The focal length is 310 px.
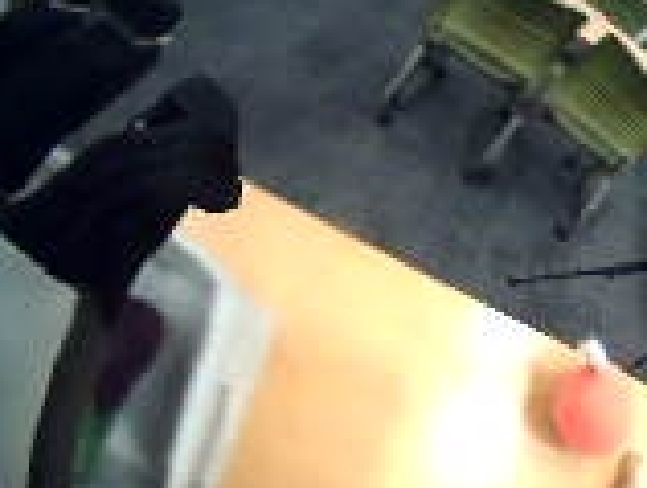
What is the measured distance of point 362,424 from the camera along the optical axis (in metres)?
0.31

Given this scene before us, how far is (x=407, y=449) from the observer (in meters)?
0.29

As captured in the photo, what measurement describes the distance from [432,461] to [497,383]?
133mm

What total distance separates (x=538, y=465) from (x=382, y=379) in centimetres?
24.9

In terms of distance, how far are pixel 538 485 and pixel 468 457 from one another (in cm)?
12.3

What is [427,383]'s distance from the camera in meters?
0.33

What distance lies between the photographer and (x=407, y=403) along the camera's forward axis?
319 mm

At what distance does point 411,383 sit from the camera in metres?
0.33

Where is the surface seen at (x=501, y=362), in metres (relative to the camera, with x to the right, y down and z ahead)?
(0.223, 0.151, 0.333)

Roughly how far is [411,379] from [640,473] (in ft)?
1.36

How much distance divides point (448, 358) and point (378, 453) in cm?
14.3

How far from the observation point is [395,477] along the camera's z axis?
28.0cm

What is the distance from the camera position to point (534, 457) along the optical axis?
0.884ft

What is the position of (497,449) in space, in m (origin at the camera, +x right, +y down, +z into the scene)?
(0.197, 0.252, 0.281)

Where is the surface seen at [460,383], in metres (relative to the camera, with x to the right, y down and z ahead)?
(0.159, 0.169, 0.325)

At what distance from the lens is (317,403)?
1.087ft

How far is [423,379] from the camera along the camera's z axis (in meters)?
0.33

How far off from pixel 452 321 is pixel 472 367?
65 millimetres
